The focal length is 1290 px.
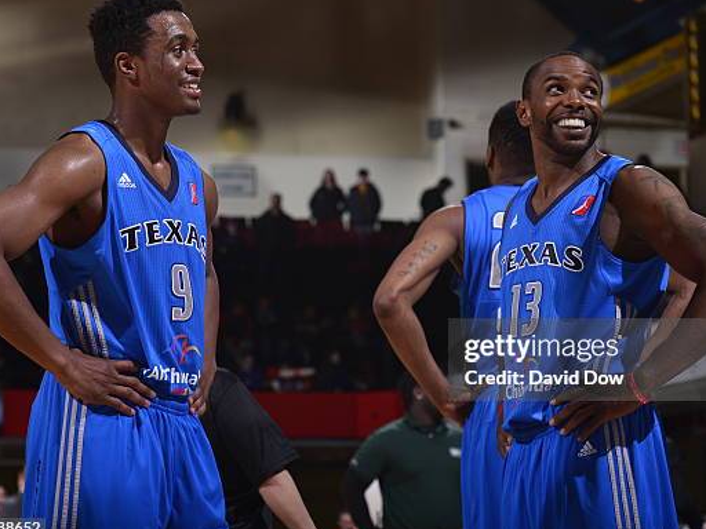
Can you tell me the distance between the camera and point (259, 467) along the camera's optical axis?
468 centimetres

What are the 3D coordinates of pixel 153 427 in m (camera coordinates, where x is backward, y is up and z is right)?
(-3.39, -0.43, -0.52)

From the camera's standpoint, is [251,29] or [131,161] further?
[251,29]

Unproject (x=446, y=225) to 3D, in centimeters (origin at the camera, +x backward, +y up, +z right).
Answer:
(-457, 14, 33)

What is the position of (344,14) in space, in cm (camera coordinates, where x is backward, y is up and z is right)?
(-2254, 437, -16)

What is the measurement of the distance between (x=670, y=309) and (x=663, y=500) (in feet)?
2.23

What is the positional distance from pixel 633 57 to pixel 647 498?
20486 mm

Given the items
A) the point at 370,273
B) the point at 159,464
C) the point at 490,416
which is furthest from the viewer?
the point at 370,273

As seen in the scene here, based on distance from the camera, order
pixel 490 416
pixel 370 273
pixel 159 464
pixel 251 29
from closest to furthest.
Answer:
pixel 159 464 < pixel 490 416 < pixel 370 273 < pixel 251 29

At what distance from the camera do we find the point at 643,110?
23911mm

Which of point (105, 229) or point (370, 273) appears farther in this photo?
point (370, 273)

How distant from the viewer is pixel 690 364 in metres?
3.38

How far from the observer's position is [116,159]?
136 inches

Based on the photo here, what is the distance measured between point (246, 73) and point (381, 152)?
8.92 feet

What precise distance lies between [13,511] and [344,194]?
12.1 metres

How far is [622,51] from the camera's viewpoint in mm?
23217

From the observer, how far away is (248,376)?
14838mm

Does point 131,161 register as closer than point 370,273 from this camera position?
Yes

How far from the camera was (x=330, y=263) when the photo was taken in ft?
56.2

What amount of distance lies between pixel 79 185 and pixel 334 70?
19398mm

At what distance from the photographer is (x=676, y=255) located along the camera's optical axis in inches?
133

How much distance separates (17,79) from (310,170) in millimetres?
5077

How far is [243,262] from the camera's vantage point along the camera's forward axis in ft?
54.6
